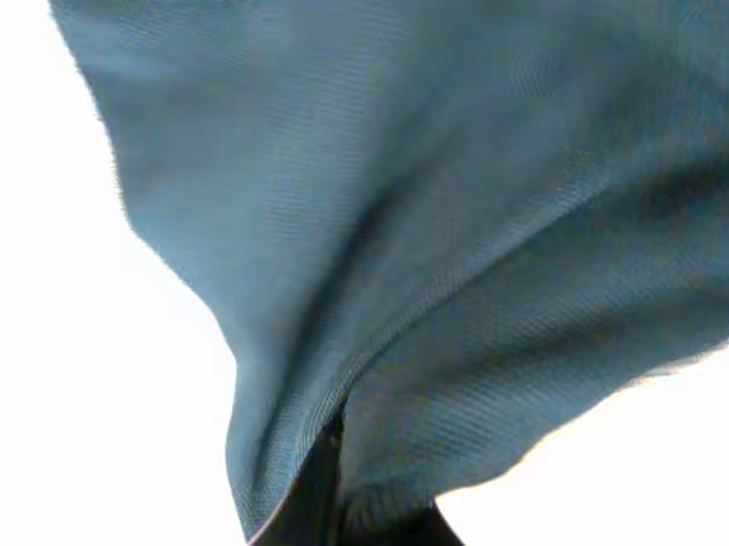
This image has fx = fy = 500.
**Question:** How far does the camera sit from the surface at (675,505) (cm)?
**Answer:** 15.3

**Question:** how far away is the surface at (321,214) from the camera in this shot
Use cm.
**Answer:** 12.2

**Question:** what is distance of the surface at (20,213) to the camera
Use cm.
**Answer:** 12.4

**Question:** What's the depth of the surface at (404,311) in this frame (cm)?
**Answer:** 12.2

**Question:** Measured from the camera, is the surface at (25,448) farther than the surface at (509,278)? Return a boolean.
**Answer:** True

